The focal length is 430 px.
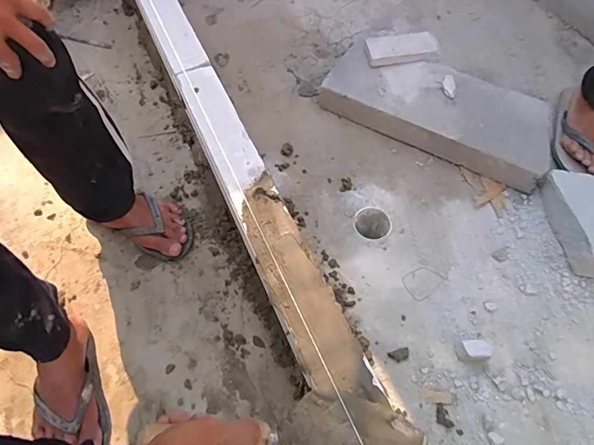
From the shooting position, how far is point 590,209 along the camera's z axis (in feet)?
2.663

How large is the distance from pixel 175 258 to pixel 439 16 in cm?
96.5

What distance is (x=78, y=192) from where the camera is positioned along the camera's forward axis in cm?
77.0

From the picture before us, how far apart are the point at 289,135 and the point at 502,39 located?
0.644 meters

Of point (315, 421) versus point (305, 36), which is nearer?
point (315, 421)

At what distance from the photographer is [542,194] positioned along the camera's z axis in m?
0.894

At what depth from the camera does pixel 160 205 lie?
90.0 centimetres

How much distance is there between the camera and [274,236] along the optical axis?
651 millimetres

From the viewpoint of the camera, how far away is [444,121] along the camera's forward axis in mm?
942

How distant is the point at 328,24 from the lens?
1190mm

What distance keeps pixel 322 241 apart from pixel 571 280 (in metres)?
0.479

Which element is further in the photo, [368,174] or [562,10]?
[562,10]

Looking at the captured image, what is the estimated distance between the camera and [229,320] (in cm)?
81.1

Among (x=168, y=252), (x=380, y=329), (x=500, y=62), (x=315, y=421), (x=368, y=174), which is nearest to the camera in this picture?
(x=315, y=421)

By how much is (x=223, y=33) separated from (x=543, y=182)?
0.905m

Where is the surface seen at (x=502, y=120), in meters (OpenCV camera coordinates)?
(0.448, -0.224, 0.940)

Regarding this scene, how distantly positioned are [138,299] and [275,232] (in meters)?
0.359

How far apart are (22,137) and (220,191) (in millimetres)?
378

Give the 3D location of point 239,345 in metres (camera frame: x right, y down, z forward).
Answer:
(-0.106, 0.225, 0.787)

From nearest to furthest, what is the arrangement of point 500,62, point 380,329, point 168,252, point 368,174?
point 380,329 < point 168,252 < point 368,174 < point 500,62

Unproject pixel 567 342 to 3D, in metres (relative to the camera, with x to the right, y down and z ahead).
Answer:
(0.481, 0.213, 0.764)

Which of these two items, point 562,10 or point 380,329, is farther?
point 562,10

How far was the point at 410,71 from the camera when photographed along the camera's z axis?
1.021 metres
